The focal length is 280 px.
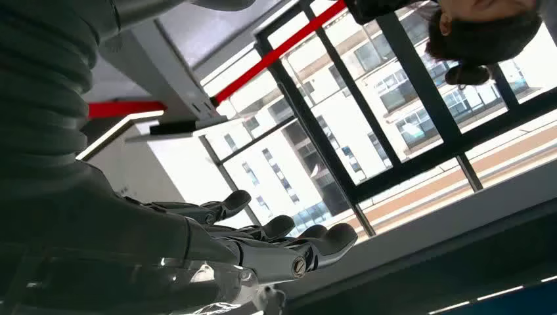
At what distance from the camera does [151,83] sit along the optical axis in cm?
124.6

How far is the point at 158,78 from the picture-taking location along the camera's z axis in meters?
1.233

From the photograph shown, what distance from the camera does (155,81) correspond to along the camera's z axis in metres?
1.239
